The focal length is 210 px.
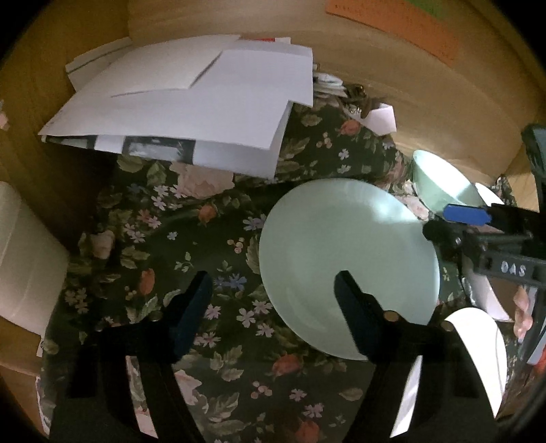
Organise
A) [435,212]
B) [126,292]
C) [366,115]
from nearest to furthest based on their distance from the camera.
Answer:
1. [126,292]
2. [366,115]
3. [435,212]

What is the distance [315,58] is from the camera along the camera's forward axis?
20.2 centimetres

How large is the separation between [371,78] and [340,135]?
0.489ft

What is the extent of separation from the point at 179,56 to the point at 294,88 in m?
0.102

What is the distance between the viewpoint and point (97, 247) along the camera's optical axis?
5.12 inches

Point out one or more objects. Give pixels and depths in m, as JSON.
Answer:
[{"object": "floral cloth", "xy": [191, 245], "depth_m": 0.174}]

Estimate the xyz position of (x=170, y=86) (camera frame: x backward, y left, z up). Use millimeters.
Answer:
(-89, 58, 75)

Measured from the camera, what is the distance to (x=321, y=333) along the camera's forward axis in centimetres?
13.5

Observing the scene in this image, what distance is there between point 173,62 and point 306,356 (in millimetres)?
235

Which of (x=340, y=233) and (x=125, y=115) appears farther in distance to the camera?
(x=340, y=233)

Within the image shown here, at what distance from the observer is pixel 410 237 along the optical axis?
19.9 cm

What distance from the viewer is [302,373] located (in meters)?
0.119

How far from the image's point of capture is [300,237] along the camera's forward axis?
0.191m

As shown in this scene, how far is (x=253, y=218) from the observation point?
0.197 meters

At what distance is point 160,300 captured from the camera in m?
0.143

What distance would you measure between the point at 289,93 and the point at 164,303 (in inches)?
6.66

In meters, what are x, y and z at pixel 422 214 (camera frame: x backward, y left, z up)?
(-0.230, -0.202, 0.007)

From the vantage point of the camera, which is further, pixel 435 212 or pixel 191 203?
pixel 435 212
